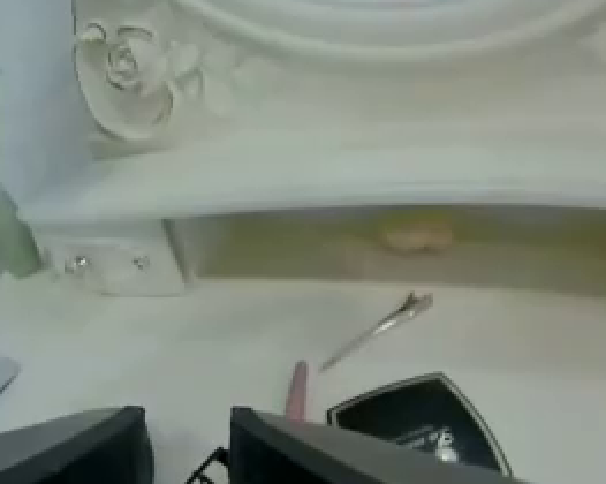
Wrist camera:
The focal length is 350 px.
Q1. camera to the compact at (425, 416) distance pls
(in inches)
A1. 6 inches

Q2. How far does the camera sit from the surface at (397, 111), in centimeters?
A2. 27 centimeters

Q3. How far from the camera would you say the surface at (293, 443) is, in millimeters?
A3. 83 millimeters

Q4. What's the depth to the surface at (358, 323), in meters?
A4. 0.23 meters

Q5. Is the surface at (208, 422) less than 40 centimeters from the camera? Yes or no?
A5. yes

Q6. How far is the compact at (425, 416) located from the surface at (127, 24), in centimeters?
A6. 37 centimeters

